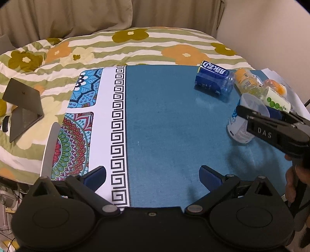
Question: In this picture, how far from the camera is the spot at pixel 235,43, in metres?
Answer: Its depth is about 0.956 m.

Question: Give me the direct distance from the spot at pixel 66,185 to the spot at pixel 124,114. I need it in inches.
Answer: It's about 7.9 in.

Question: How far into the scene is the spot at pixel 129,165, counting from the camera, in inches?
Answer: Estimated at 8.6 in.

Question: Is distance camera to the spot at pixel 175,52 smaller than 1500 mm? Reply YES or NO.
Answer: YES

